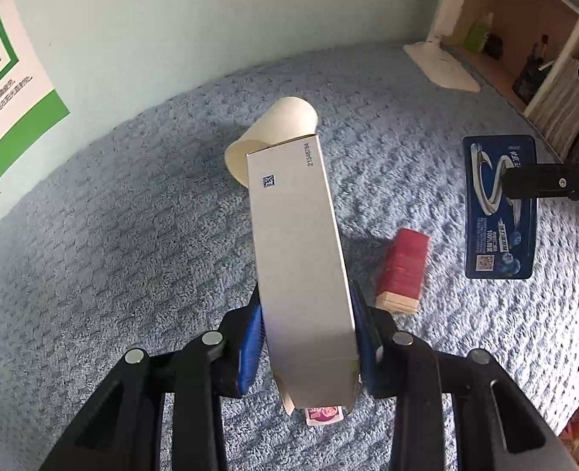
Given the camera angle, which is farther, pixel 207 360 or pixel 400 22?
pixel 400 22

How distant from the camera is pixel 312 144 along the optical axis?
109 millimetres

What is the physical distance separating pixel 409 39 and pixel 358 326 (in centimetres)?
61.0

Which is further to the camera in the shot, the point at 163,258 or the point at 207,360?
the point at 163,258

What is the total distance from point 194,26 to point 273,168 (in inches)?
13.35

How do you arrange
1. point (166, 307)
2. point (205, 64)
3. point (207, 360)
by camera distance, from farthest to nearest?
point (205, 64)
point (166, 307)
point (207, 360)

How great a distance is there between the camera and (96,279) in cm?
24.0

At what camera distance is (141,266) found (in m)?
0.25

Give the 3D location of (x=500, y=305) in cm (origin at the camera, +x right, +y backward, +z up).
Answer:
(22.4, -20.8, -7.8)

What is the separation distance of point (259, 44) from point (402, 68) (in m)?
0.25

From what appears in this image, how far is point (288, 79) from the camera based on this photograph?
35.0cm

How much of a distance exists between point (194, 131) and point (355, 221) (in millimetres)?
237

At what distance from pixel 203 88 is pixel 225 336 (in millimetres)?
396

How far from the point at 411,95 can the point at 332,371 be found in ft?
1.31

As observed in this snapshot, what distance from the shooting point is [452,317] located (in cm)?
21.0

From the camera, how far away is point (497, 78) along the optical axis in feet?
1.23

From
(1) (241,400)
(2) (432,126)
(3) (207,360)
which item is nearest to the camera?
(3) (207,360)

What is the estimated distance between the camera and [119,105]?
0.32 m

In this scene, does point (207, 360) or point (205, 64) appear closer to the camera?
point (207, 360)

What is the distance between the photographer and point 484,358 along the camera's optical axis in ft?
0.19

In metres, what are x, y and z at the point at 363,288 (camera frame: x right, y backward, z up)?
(0.066, -0.228, -0.048)

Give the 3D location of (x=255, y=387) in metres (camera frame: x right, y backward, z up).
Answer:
(-0.031, -0.198, -0.130)

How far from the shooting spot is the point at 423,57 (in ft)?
1.25
